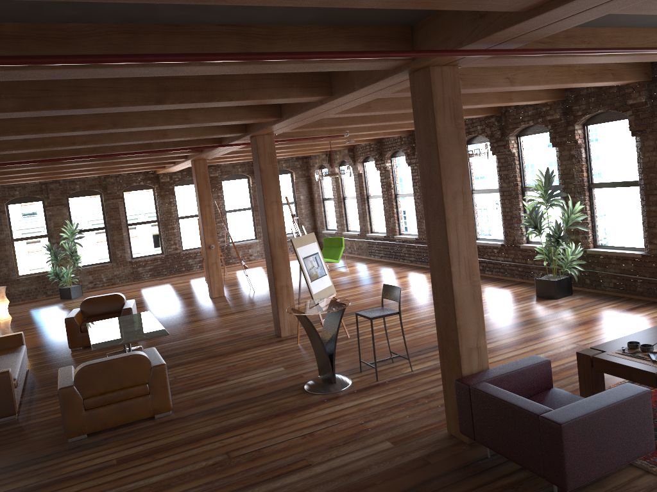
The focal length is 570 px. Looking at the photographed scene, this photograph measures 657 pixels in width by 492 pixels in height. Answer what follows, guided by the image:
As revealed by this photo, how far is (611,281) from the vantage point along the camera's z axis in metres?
8.84

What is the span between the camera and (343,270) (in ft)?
47.2

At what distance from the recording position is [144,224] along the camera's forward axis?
16799 mm

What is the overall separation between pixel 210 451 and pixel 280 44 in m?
3.57

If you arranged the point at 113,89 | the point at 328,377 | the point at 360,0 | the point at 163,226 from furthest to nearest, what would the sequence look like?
the point at 163,226 > the point at 328,377 > the point at 113,89 > the point at 360,0

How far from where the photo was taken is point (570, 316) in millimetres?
7960

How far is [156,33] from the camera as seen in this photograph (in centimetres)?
357

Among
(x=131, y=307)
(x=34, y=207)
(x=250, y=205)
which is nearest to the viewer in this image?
(x=131, y=307)

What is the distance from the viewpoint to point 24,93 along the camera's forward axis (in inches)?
180

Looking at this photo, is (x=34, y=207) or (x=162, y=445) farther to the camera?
(x=34, y=207)

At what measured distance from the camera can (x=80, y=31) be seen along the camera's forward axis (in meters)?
3.39

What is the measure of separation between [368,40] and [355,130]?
6592mm

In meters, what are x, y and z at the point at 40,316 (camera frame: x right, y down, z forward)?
(-6.60, 2.21, 13.00)

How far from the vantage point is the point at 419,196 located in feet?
43.5

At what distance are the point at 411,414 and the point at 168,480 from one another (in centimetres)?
224

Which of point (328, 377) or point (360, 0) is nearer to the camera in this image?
point (360, 0)

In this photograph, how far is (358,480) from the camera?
4307mm

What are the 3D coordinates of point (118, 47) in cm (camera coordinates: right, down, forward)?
(-129, -105, 348)

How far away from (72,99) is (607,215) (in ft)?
25.6

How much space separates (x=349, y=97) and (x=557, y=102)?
4.84 metres

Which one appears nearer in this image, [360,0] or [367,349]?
[360,0]

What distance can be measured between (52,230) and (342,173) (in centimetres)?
881

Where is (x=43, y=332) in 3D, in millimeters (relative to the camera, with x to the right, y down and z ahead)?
(-5606, 2213, 11173)
